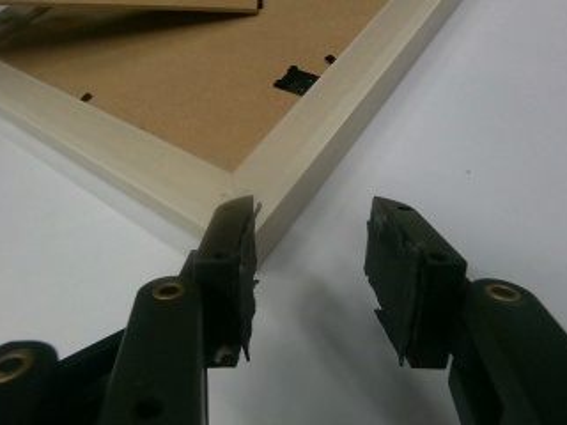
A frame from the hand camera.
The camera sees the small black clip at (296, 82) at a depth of 172 mm.
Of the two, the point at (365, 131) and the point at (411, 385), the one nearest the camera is the point at (411, 385).
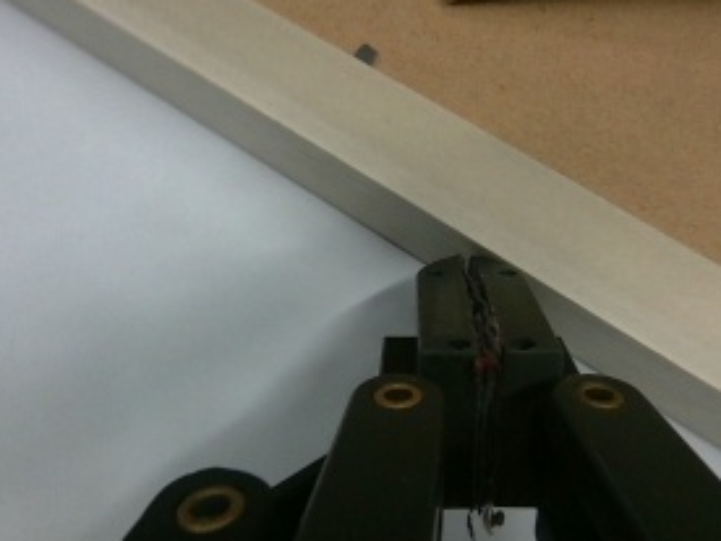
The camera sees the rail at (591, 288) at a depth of 103 mm.
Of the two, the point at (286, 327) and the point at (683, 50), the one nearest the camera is the point at (286, 327).
